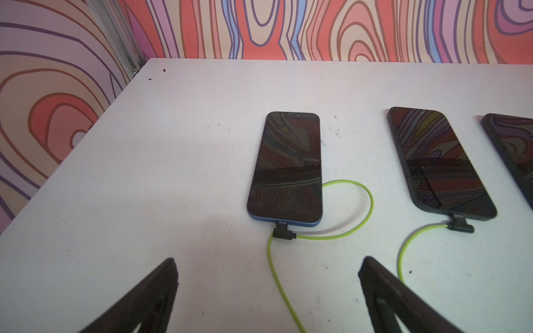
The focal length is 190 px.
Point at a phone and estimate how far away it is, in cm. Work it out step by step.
Position in the image: (286, 190)
Edge pixels: (256, 162), (321, 171)
Apparent size = √((321 - 256)² + (171 - 162)²) = 66 px
True size ≈ 7.1 cm
Distance from the camera = focal length · true size / apparent size = 190 · 7.1 / 66 = 20.4 cm
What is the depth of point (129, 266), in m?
0.153
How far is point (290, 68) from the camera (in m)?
0.352
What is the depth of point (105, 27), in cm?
33.6
